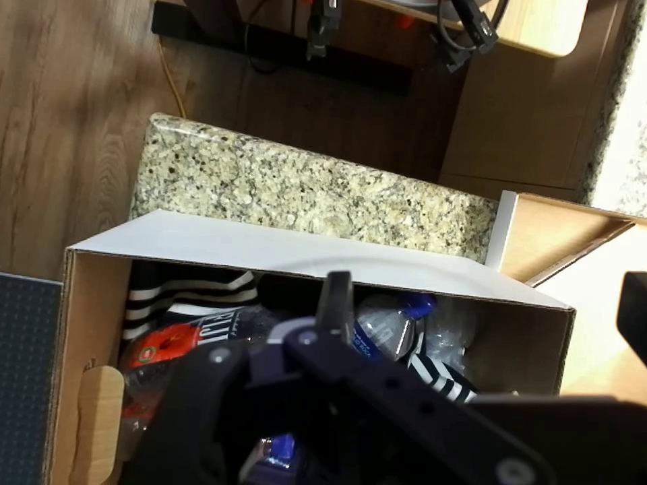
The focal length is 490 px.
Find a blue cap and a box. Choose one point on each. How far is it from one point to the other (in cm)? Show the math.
Blue cap: at (416, 308), depth ≈ 45.7 cm
Box: at (517, 352), depth ≈ 48.5 cm
Difference across the image ≈ 11.1 cm
Depth difference = 48.5 − 45.7 = 2.8 cm
Distance = √(difference across the image² + depth difference²) = √(11.1² + 2.8²) = 11.4 cm
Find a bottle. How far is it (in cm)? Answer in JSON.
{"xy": [389, 314], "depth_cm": 46.6}
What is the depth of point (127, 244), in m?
0.36
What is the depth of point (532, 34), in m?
0.57
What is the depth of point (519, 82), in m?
1.05
